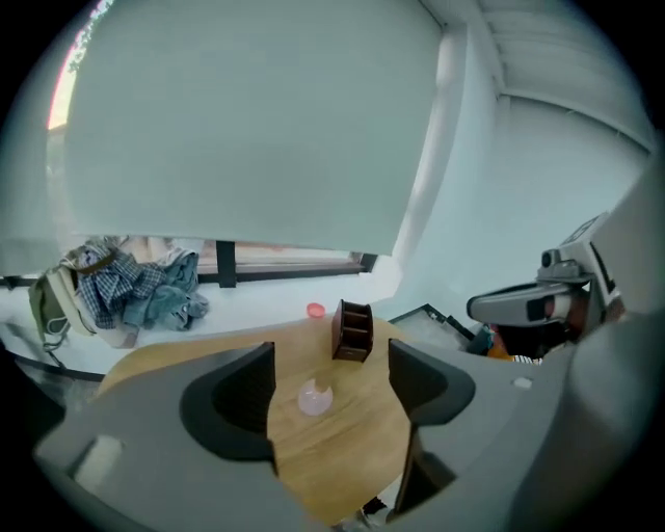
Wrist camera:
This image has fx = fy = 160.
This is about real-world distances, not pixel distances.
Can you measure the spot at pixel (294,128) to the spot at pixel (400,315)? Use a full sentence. The segment joining the spot at pixel (294,128) and the spot at pixel (400,315) has a length of 1.462m.
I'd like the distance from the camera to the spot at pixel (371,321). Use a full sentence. From where the picture was taken, the spot at pixel (371,321) is about 0.458m away.
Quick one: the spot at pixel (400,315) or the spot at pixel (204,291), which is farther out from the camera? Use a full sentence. In this photo, of the spot at pixel (204,291) and the spot at pixel (400,315), the more distant one is the spot at pixel (400,315).
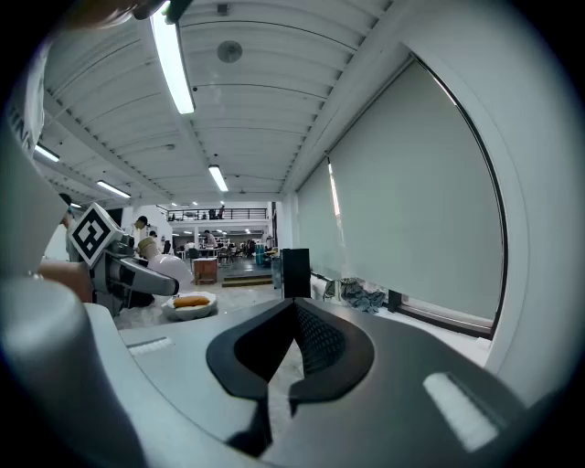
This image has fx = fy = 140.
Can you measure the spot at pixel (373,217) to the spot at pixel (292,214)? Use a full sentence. The segment joining the spot at pixel (373,217) and the spot at pixel (292,214) has a length of 2.612m.
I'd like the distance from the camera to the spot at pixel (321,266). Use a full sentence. From where the picture was taken, the spot at pixel (321,266) is about 2.553m away.
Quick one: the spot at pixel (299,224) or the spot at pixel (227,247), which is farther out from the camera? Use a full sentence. In this photo, of the spot at pixel (227,247) and the spot at pixel (299,224), the more distant one is the spot at pixel (227,247).
